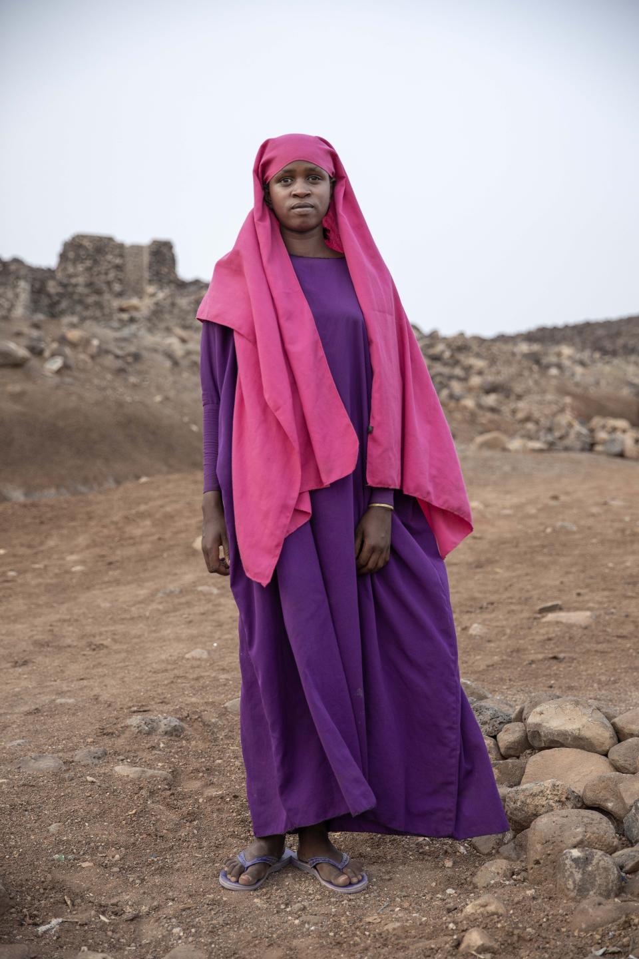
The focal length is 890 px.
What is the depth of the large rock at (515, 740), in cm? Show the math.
Edges: (509, 723), (518, 758)
Physical span: about 12.0 cm
Span in the image = sqrt((518 - 509)^2 + (758 - 723)^2) = 36 px
Depth = focal length * physical span / span in the image = 890 * 12.0 / 36 = 296.7 cm
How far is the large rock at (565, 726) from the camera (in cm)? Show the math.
Edges: (525, 725), (615, 733)
Physical span: about 29.3 cm
Span in the image = sqrt((615 - 525)^2 + (733 - 725)^2) = 90 px
Depth = focal length * physical span / span in the image = 890 * 29.3 / 90 = 289.7 cm
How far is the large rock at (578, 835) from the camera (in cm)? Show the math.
Edges: (526, 860), (613, 824)
Physical span: about 23.4 cm
Span in the image = sqrt((613 - 526)^2 + (860 - 824)^2) = 94 px
Depth = focal length * physical span / span in the image = 890 * 23.4 / 94 = 221.6 cm
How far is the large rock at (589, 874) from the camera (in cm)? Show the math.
Edges: (556, 878), (623, 878)
Physical span: about 15.5 cm
Span in the image = 623 - 556 = 67 px
Depth = focal length * physical span / span in the image = 890 * 15.5 / 67 = 205.9 cm
